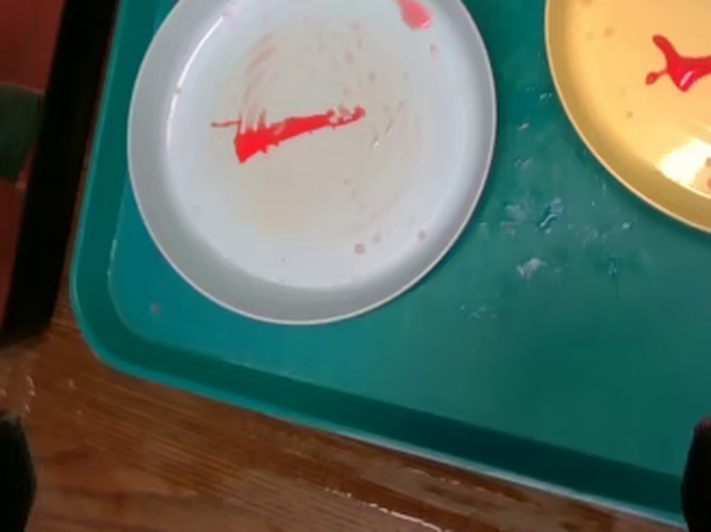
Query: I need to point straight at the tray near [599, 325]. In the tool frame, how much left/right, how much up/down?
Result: Right by 0.104 metres / down by 0.104 metres
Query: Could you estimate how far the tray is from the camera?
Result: 0.299 metres
